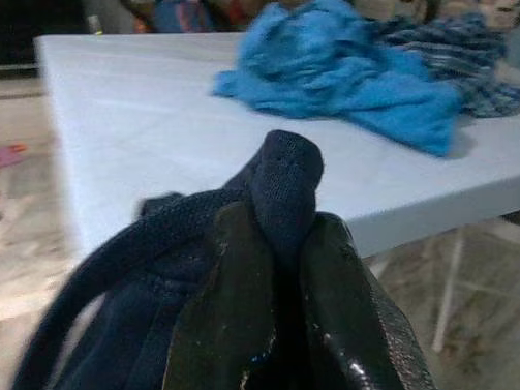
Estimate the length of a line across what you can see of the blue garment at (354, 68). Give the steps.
True span ≈ 24.7 cm
Opposite edges: (242, 40), (458, 94)
Apparent span = √((458 - 242)² + (94 - 40)²) = 223 px
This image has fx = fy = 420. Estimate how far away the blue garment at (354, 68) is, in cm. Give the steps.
Distance = focal length · true span / apparent span = 420 · 24.7 / 223 = 46.5 cm
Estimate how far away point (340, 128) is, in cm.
44.7
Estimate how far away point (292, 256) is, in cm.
7.8
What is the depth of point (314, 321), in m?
0.06
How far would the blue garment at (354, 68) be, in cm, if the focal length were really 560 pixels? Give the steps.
Distance = focal length · true span / apparent span = 560 · 24.7 / 223 = 62.0 cm
